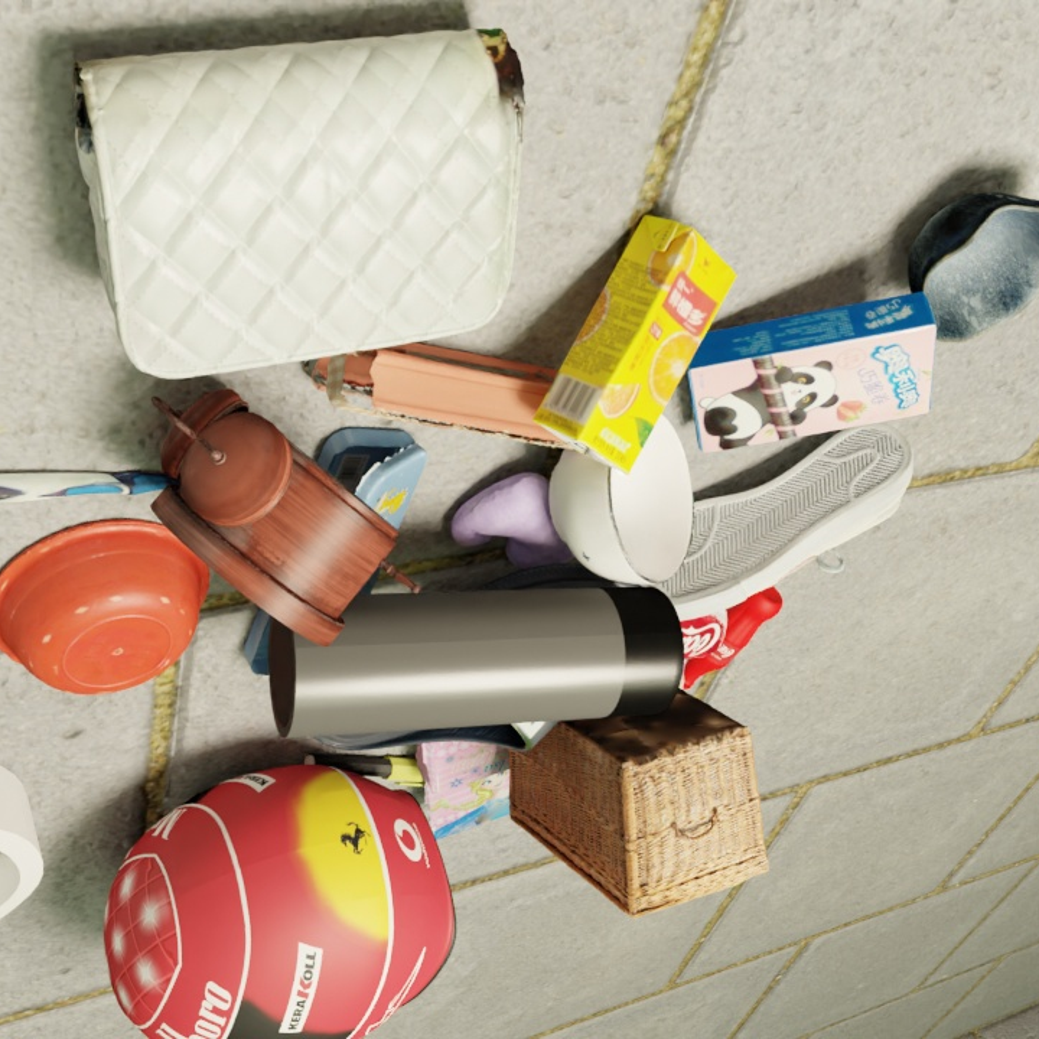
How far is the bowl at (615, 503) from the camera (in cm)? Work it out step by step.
Edge pixels: (659, 418), (659, 583)
Physical size across the line of sight ~ 10.6 cm
Size in the image = 583 - 418 = 165 px
Focal length ~ 1320 px
Distance = focal length * physical size / size in the image = 1320 * 10.6 / 165 = 84.8 cm
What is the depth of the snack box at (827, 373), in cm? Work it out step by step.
Edge pixels: (688, 391), (936, 346)
Physical size across the line of sight ~ 16.2 cm
Size in the image = sqrt((936 - 688)**2 + (391 - 346)**2) = 252 px
Distance = focal length * physical size / size in the image = 1320 * 16.2 / 252 = 84.9 cm
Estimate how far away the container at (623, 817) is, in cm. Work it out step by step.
Edge pixels: (510, 804), (760, 804)
Physical size across the line of sight ~ 18.1 cm
Size in the image = 760 - 510 = 250 px
Distance = focal length * physical size / size in the image = 1320 * 18.1 / 250 = 95.6 cm
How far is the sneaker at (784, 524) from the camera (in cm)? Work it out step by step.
Edge pixels: (657, 587), (911, 459)
Physical size across the line of sight ~ 21.0 cm
Size in the image = sqrt((911 - 657)**2 + (587 - 459)**2) = 284 px
Distance = focal length * physical size / size in the image = 1320 * 21.0 / 284 = 97.6 cm
